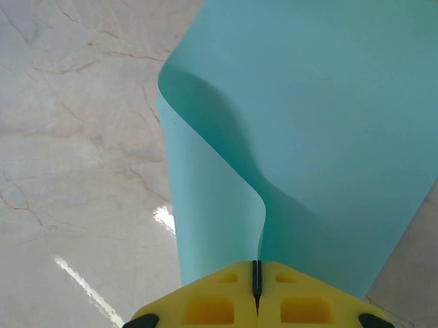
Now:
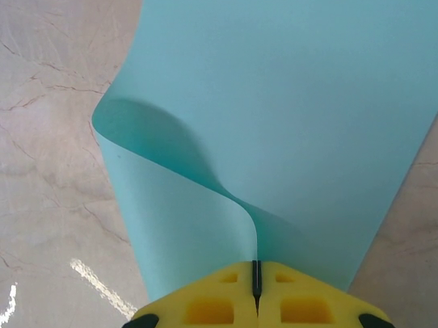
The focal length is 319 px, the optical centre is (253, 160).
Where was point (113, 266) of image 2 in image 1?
[154, 226]
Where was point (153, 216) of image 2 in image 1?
[201, 178]
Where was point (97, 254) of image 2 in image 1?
[138, 215]
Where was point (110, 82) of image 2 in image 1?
[169, 51]
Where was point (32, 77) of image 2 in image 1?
[89, 44]
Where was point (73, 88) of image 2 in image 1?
[130, 55]
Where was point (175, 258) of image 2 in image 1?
[220, 218]
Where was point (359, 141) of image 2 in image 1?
[410, 112]
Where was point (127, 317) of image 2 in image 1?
[163, 277]
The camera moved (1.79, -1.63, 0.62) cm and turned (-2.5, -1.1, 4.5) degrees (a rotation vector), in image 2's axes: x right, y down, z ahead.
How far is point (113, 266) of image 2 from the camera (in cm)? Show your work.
In image 1: (154, 226)
Lens distortion: small
Without the rotation = (154, 226) rotated by (2.5, 1.1, -4.5) degrees = (166, 218)
Disparity in x = 166 − 113 = 53 px
Pixels from centre = 166 − 253 = -87 px
Depth = (focal length × move right − pixels from centre × move ahead) ÷ disparity = (319 × 1.79 − (-87) × 0.62) ÷ 53 = (571.01 − (-53.94)) ÷ 53 = 624.95 ÷ 53 = 11.8 cm
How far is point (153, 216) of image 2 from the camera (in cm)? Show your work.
In image 1: (201, 178)
Lens distortion: small
Without the rotation = (201, 178) rotated by (2.5, 1.1, -4.5) degrees = (208, 168)
Disparity in x = 208 − 153 = 55 px
Pixels from centre = 208 − 253 = -45 px
Depth = (focal length × move right − pixels from centre × move ahead) ÷ disparity = (319 × 1.79 − (-45) × 0.62) ÷ 55 = (571.01 − (-27.9)) ÷ 55 = 598.91 ÷ 55 = 10.9 cm
